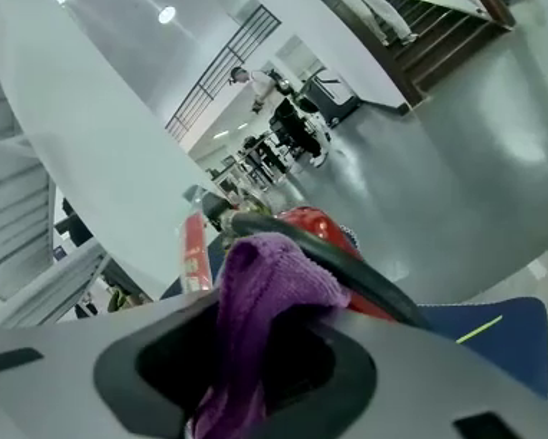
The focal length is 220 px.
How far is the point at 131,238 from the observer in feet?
1.284

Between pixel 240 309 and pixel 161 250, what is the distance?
37.1cm

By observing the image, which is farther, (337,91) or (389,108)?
(337,91)

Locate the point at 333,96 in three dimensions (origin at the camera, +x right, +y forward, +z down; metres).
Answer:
(1.152, 3.543, -2.197)

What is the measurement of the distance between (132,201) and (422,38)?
2971mm

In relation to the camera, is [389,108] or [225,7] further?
[225,7]

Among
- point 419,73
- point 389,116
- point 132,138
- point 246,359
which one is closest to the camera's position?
point 246,359

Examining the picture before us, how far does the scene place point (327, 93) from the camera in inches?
138.96

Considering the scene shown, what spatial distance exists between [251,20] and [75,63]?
18.976ft

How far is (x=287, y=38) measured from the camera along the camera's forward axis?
408.9cm

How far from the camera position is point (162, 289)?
1.483 feet

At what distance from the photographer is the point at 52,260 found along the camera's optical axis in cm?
122.3

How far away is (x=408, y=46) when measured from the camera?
1767mm

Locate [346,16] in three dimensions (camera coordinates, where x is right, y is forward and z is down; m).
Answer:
(0.691, 1.340, -1.678)

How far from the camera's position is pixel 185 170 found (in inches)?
19.29

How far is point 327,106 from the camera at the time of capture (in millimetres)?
3685

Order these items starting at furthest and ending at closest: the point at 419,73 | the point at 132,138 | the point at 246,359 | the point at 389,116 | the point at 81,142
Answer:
the point at 389,116
the point at 419,73
the point at 132,138
the point at 81,142
the point at 246,359

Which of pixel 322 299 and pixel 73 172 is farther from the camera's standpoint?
pixel 73 172

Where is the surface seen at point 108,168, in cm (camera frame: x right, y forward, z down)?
(-32.8, 34.6, -9.2)

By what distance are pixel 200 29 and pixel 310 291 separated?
22.165 feet

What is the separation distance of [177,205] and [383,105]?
2748mm

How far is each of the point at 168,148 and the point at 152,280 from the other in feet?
1.053

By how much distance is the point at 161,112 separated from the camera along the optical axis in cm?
571.5
